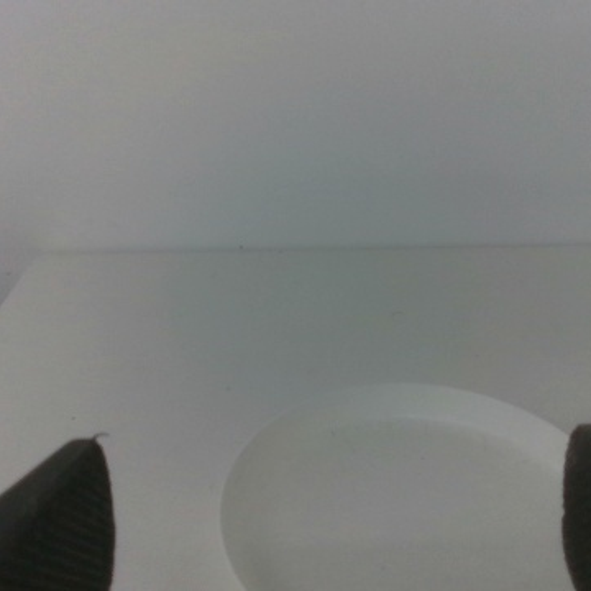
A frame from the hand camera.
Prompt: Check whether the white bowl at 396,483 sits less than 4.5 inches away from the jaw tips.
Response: No.

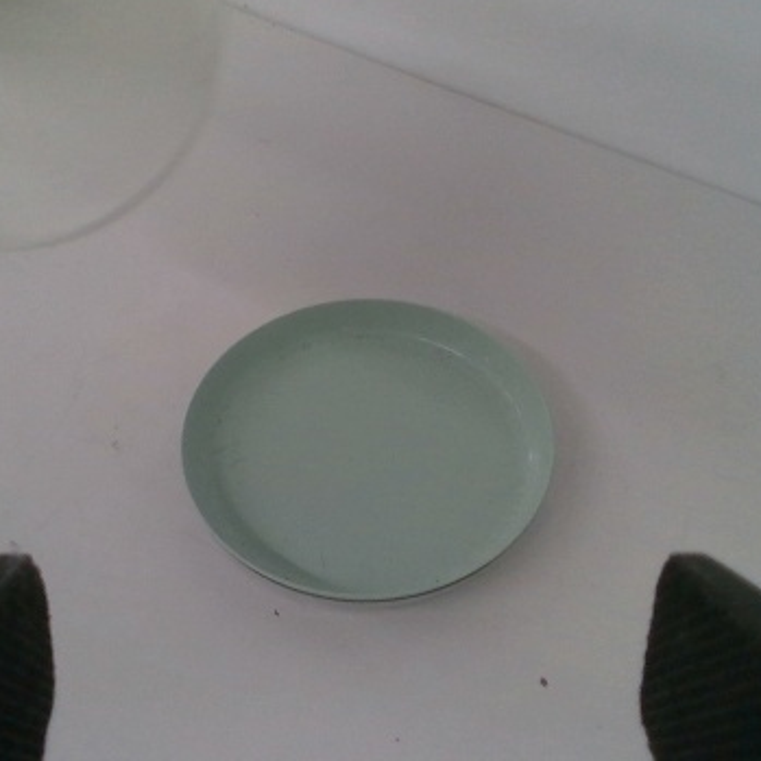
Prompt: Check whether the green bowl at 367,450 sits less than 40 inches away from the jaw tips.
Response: Yes.

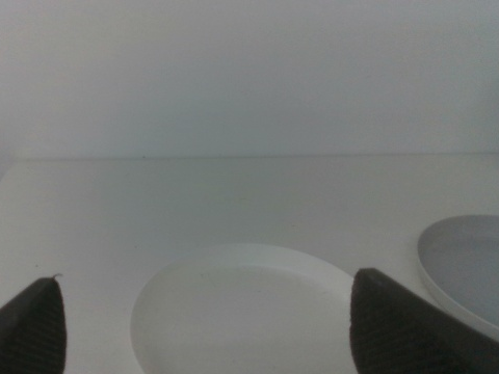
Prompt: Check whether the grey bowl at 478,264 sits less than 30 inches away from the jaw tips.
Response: Yes.

